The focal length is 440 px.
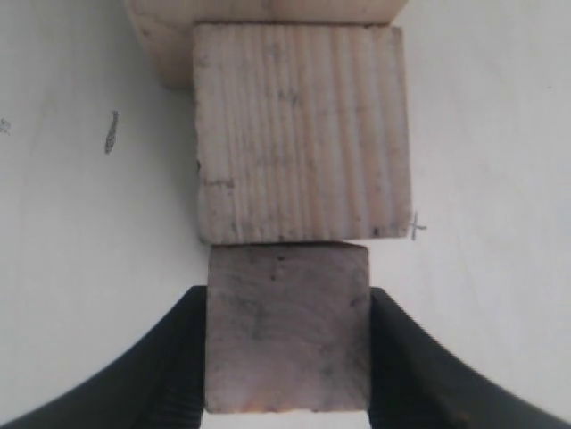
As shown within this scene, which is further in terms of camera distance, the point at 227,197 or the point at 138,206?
the point at 138,206

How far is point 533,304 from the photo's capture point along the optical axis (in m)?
0.16

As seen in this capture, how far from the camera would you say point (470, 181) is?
158mm

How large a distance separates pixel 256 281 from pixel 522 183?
0.12m

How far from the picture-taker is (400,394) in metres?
0.08

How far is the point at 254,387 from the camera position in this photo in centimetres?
7.2

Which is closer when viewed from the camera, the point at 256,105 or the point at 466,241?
the point at 256,105

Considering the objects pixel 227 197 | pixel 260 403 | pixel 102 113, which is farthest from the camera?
pixel 102 113

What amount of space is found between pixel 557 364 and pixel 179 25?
168mm

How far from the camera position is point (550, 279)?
16.1cm

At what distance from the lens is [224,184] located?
0.300 feet

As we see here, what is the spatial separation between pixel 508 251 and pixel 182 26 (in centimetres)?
13.3

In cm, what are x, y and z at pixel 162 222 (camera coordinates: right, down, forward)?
(-3.9, 0.8, 14.3)

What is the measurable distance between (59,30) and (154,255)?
0.255ft

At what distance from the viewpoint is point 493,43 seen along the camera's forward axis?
6.34 inches

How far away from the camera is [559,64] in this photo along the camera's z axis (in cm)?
16.4

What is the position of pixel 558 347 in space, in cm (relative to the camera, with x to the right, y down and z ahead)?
(9.9, 5.4, 16.0)
